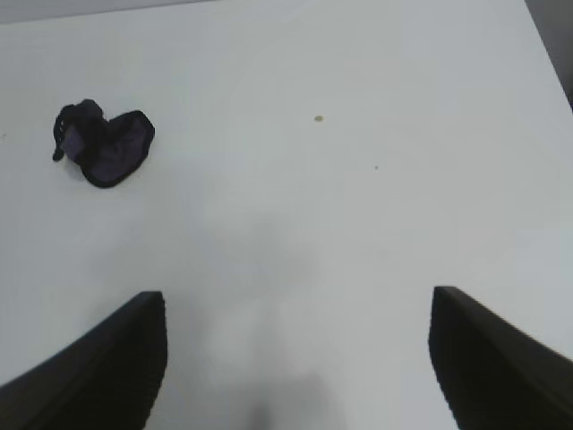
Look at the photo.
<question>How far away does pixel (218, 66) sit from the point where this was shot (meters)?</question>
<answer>Depth: 0.550 m.</answer>
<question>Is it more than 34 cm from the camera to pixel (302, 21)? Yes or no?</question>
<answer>Yes</answer>
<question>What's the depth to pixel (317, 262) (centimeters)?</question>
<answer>Close to 38.0 cm.</answer>
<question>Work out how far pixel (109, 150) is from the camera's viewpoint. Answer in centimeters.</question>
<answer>44.8 cm.</answer>
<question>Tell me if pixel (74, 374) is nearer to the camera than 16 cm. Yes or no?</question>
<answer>Yes</answer>
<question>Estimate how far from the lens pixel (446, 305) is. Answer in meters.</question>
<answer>Close to 0.110 m.</answer>
